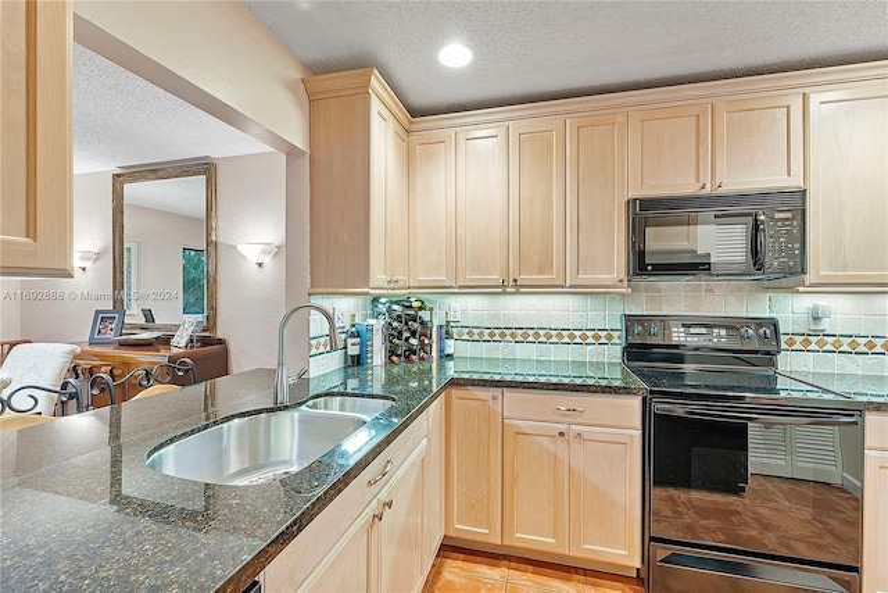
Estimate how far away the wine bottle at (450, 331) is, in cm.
280.3
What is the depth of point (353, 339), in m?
2.422
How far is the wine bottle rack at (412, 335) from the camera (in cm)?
258.2
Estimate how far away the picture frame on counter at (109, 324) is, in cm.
347.1
